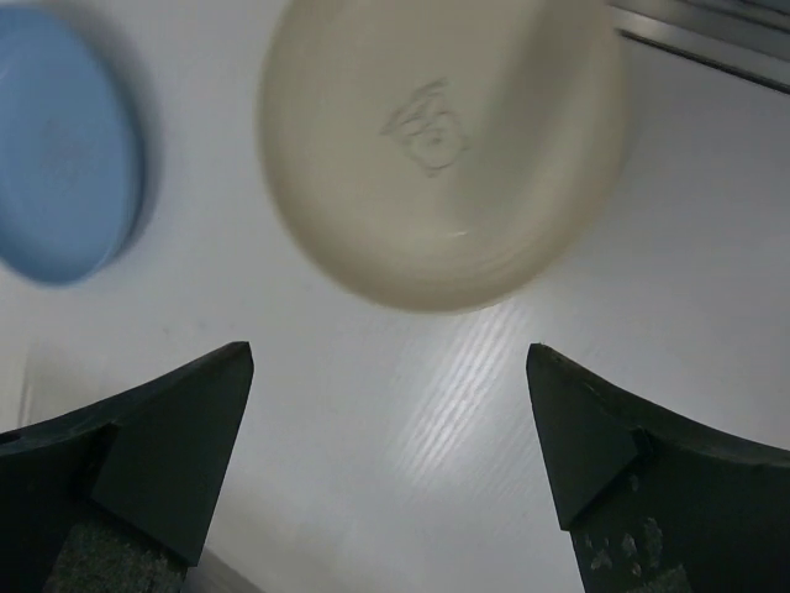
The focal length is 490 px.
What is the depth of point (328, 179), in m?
0.292
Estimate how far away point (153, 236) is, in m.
0.357
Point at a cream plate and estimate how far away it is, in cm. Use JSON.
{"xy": [442, 135], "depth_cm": 26.5}
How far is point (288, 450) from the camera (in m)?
0.355
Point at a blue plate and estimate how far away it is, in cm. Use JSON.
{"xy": [69, 141], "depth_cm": 36.1}
